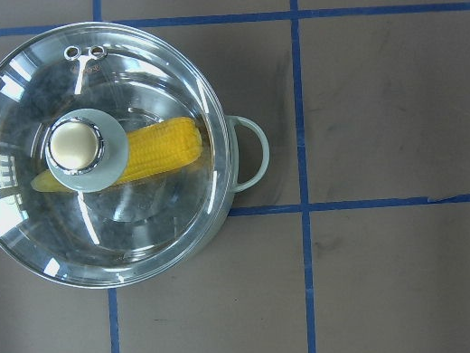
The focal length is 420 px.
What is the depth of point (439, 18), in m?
0.514
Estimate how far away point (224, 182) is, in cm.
38.4
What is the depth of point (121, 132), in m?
0.347
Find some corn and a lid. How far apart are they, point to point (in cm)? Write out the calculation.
Corn: pixel (163, 147), depth ≈ 41.6 cm
Lid: pixel (87, 121), depth ≈ 32.1 cm
Offset across the image ≈ 3.8 cm
Depth offset = 41.6 − 32.1 = 9.5 cm
Distance = √(offset across the image² + depth offset²) = √(3.8² + 9.5²) = 10.2 cm
